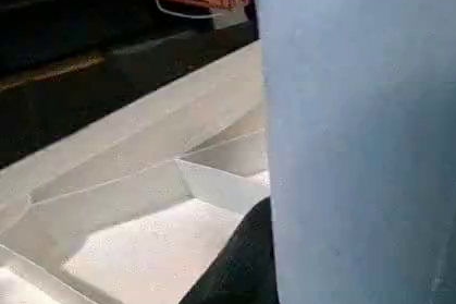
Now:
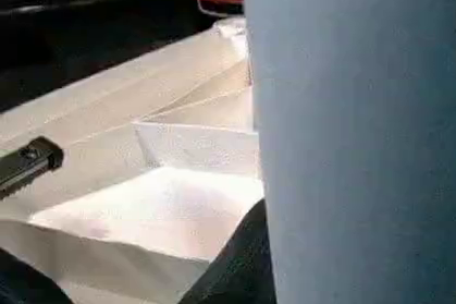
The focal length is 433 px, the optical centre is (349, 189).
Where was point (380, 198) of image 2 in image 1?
out of view
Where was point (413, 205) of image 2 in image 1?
out of view
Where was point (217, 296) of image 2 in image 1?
on the gripper
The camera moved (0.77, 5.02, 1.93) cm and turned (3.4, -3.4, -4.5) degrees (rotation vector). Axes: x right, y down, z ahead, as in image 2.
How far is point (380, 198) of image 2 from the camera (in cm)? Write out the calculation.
Same point in image 1: out of view, so can't triangulate
Depth ≈ 5.0 cm
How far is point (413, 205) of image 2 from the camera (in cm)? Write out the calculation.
Same point in image 1: out of view, so can't triangulate
Depth ≈ 4.9 cm
